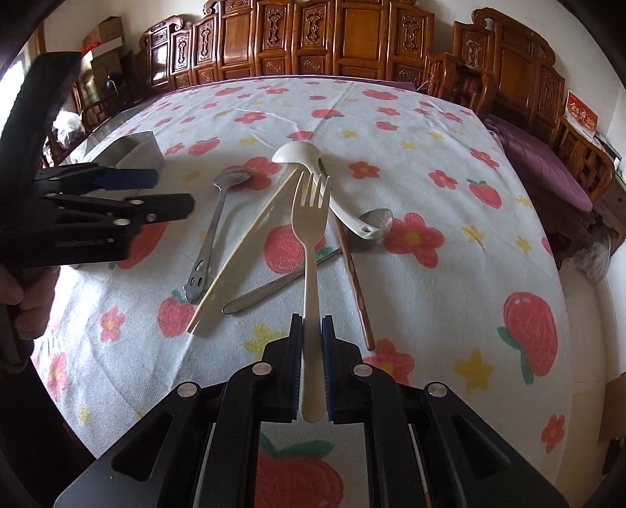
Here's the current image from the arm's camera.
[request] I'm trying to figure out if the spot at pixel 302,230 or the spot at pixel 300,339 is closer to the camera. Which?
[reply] spot at pixel 300,339
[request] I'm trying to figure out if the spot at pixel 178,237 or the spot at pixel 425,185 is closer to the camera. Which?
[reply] spot at pixel 178,237
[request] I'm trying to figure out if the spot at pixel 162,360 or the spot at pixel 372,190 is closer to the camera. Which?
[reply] spot at pixel 162,360
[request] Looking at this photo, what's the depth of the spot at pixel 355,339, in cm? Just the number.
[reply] 14
